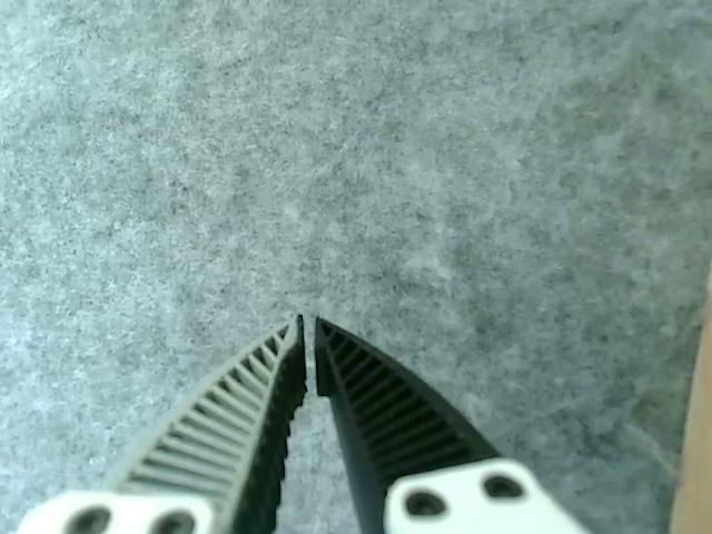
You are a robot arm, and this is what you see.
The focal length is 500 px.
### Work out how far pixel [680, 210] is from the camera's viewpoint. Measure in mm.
Somewhere near 148 mm.

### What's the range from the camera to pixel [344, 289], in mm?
Roughly 162 mm from the viewpoint.

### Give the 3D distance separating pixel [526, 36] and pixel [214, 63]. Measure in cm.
Roughly 10.6 cm in a straight line.

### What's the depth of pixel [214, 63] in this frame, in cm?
Its depth is about 17.8 cm.

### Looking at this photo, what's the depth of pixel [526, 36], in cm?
16.1 cm from the camera.

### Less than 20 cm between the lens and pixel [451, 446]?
yep

